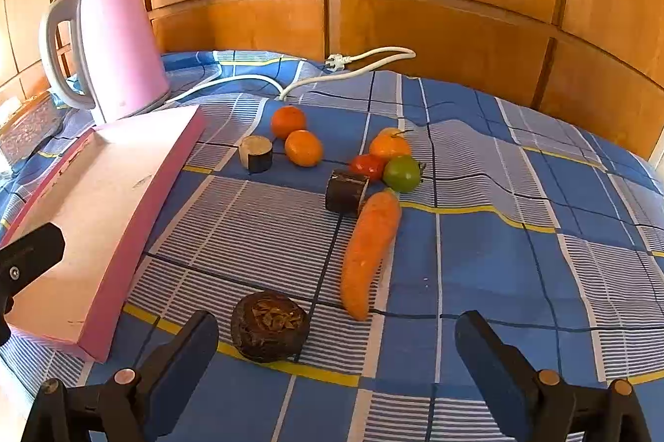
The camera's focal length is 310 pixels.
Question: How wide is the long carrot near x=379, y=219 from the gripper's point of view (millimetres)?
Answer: 24 mm

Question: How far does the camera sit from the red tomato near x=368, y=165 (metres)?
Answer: 0.270 m

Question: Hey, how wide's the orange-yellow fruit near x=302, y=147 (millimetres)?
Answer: 36 mm

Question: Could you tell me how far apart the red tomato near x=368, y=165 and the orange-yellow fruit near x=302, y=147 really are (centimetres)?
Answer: 6.4 cm

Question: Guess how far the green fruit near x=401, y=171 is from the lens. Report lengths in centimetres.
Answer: 25.9 cm

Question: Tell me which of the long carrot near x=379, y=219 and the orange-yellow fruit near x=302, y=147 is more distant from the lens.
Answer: the orange-yellow fruit

